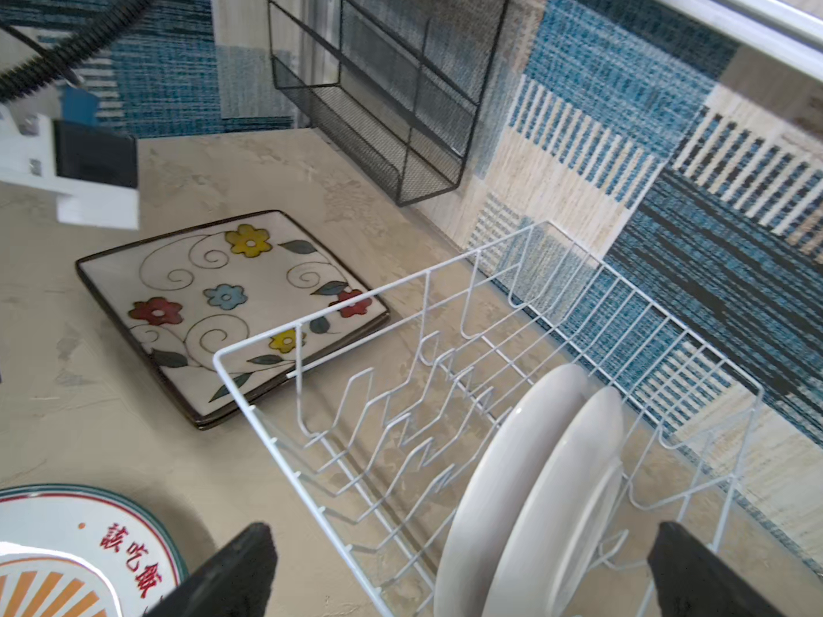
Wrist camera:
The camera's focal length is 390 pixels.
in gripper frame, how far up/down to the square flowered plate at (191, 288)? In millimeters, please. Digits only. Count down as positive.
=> 53
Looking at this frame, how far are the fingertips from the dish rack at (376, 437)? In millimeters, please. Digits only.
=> 314
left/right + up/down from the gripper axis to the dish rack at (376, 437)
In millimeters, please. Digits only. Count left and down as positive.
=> [91, 178]
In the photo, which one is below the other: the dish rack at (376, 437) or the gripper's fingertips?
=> the gripper's fingertips
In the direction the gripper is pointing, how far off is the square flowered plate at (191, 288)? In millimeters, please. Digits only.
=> 305
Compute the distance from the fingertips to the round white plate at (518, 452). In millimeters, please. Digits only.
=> 131
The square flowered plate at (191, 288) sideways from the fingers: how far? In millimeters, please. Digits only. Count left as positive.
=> 280
